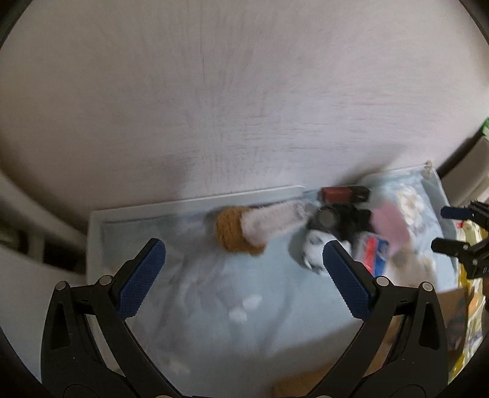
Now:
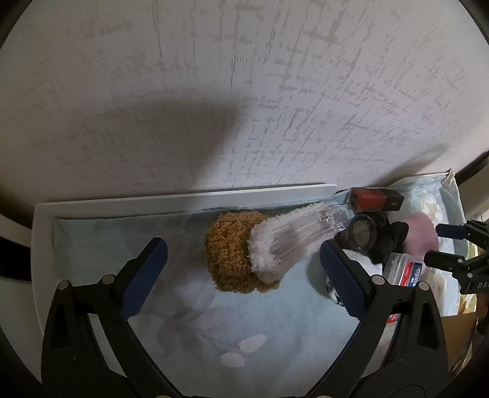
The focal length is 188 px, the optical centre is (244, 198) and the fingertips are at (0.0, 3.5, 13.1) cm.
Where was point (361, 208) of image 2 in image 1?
[330, 201]
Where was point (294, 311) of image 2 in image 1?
[280, 277]
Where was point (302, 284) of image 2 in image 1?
[284, 256]
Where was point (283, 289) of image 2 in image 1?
[270, 259]
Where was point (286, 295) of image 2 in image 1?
[273, 264]
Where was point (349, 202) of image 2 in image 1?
[321, 198]
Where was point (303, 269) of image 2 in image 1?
[284, 246]
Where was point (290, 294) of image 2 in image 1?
[276, 263]
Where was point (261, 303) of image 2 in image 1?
[256, 270]
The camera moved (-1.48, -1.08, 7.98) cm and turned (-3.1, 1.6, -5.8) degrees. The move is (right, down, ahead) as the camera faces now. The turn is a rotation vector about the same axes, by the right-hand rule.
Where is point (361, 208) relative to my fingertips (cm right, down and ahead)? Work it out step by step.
In image 1: (330, 201)
Lens distortion: too large to triangulate
Depth by eye ≈ 14.6 cm
Right of the camera ≈ 10.6 cm
Down from the camera ≈ 0.8 cm
Offset = (right, down, depth) − fingertips = (10.6, 0.8, 14.6) − (0.0, 3.5, 13.1) = (10.6, -2.7, 1.5) cm
If I closed now, would that point be between the fingertips? no
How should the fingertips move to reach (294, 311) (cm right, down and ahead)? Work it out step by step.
In image 1: (280, 277)
Lens distortion: too large to triangulate
Depth by eye ≈ 14.2 cm
Right of the camera ≈ 4.4 cm
Down from the camera ≈ 10.1 cm
Offset = (right, down, depth) − fingertips = (4.4, 10.1, 14.2) − (0.0, 3.5, 13.1) = (4.4, 6.6, 1.1) cm
If I closed now, would that point be between the fingertips? no
